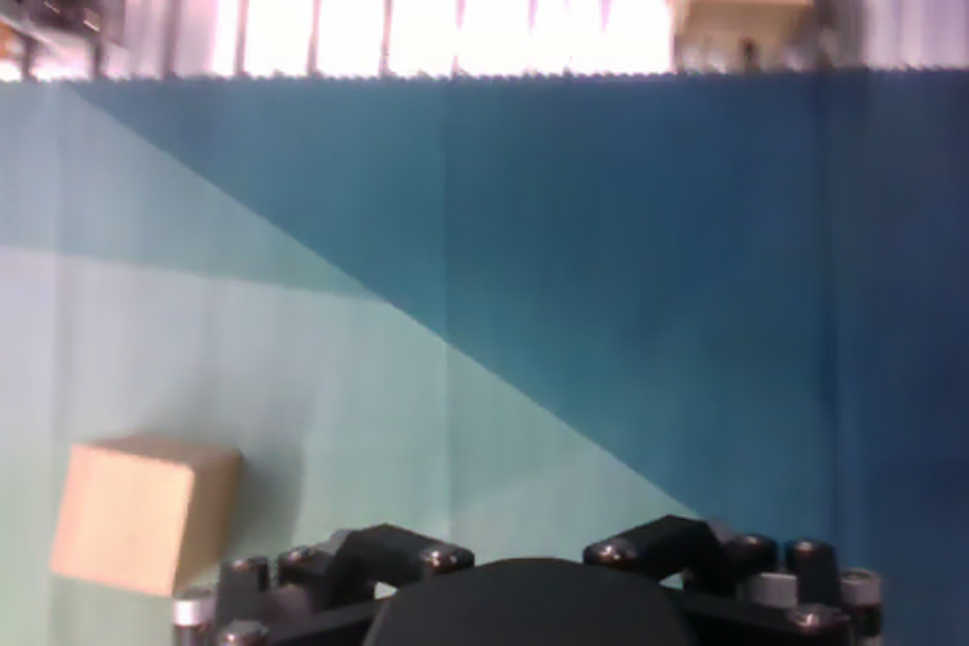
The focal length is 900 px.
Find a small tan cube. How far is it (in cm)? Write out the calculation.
Location: (150, 487)
Edge pixels: (64, 498), (227, 528)
Span in the image = sqrt((227 - 64)^2 + (528 - 498)^2) = 166 px
Actual span ≈ 8.0 cm
Distance from the camera = focal length * actual span / span in the image = 900 * 8.0 / 166 = 43.4 cm
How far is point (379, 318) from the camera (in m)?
0.486
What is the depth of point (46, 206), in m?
0.497
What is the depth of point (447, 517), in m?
0.477
